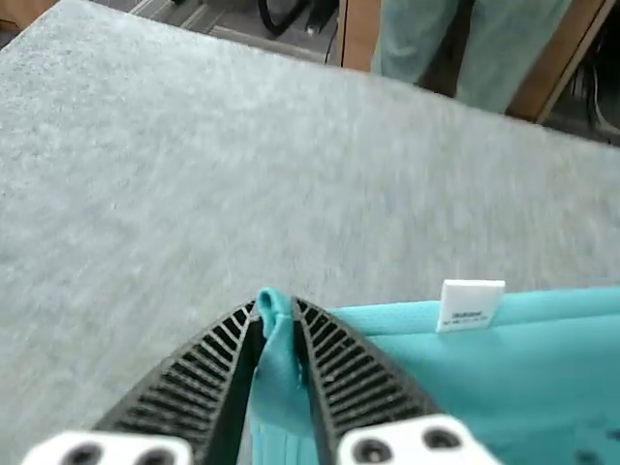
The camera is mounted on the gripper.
The distance from the camera to the surface at 474,207 is 29.6cm.
The distance from the camera to the surface at 64,389 is 23.6cm.
The distance between the lens and the surface at 120,450 is 7.0cm.
The depth of the surface at 418,449 is 7.2cm.
The distance from the camera to the surface at 37,403 is 23.2cm.
When the surface at 127,447 and the surface at 170,297 are compared by distance to the camera, the closer is the surface at 127,447.
